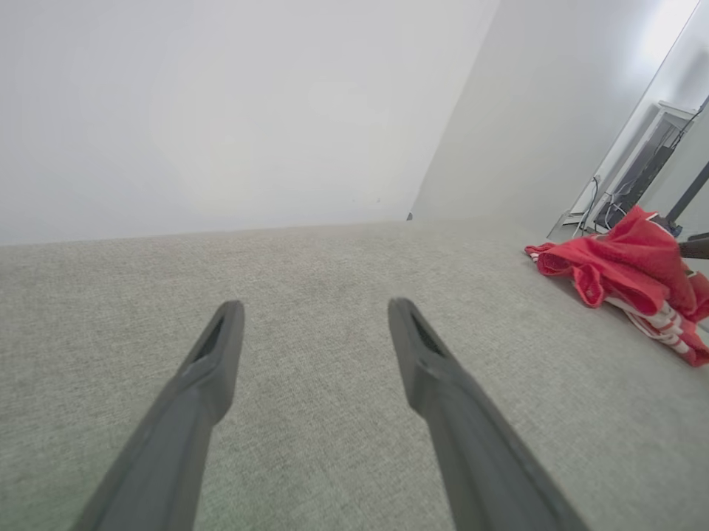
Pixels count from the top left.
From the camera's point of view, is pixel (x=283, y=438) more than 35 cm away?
no
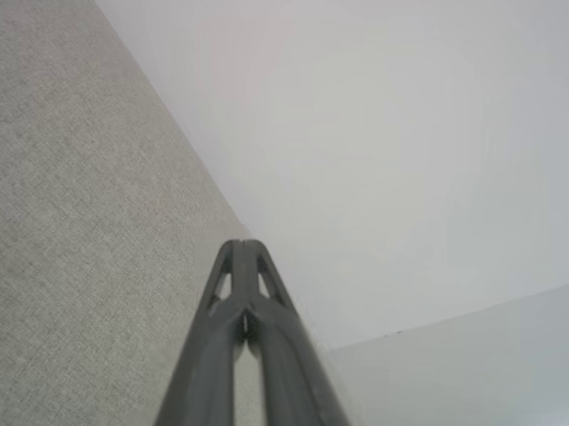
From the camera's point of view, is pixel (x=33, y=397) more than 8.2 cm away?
yes
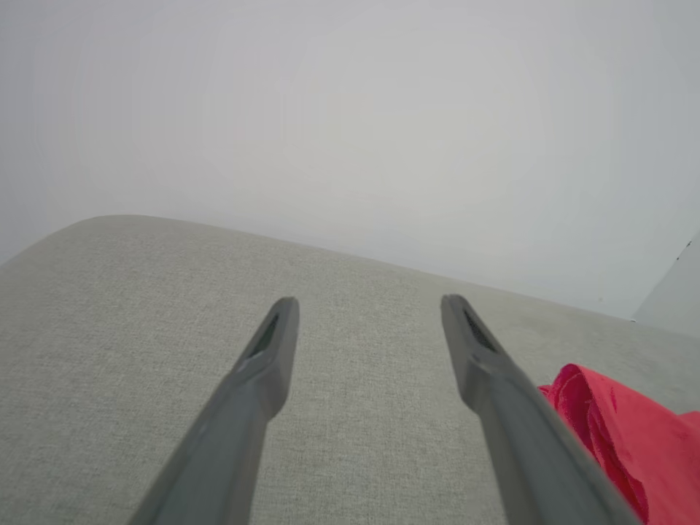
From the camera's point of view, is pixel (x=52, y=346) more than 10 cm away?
yes
